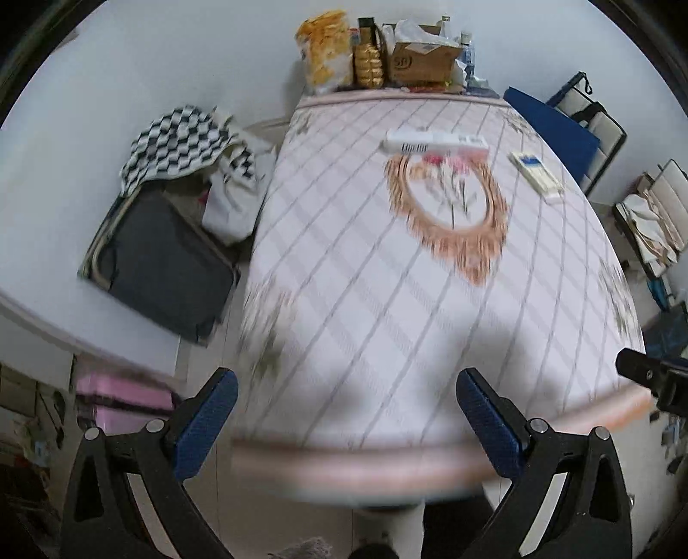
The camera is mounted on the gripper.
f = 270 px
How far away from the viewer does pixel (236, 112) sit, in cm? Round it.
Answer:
83 cm
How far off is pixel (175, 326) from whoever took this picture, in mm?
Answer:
891 mm
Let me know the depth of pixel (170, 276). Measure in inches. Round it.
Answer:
33 in
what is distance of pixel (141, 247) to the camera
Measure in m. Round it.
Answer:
0.68 m
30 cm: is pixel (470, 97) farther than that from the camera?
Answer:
Yes
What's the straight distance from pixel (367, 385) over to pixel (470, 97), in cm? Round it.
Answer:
82 cm
